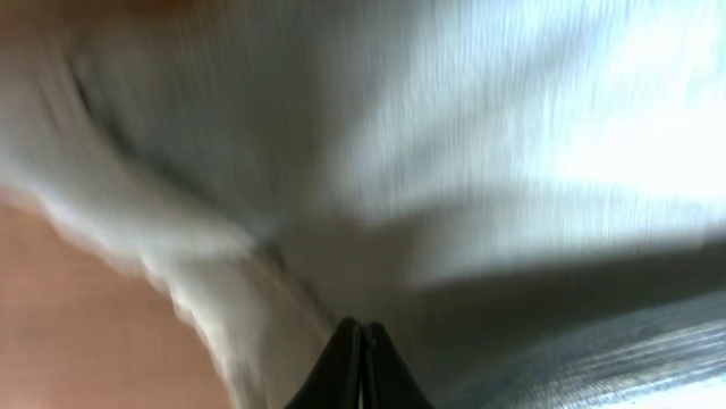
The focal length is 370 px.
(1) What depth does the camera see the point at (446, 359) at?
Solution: roughly 0.137 meters
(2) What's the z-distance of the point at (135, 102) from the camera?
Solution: roughly 0.091 meters
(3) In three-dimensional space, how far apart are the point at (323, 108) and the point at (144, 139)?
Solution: roughly 0.048 meters
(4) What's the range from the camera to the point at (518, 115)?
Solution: roughly 0.094 meters
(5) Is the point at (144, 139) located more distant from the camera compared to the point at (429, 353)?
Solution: nope
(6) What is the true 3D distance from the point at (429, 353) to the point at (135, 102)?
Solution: roughly 0.122 meters
